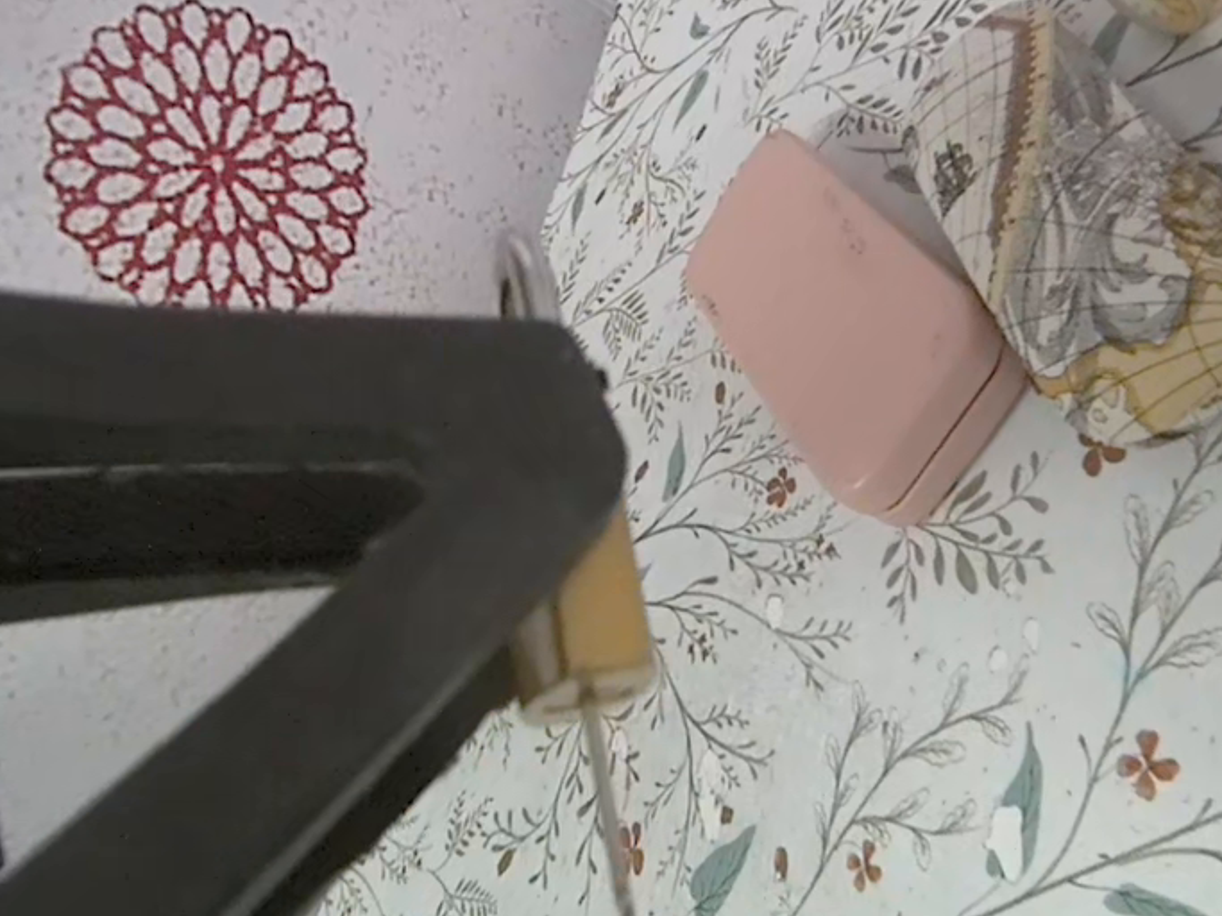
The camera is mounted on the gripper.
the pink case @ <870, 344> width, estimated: 6.8 cm
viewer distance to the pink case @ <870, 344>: 35.7 cm
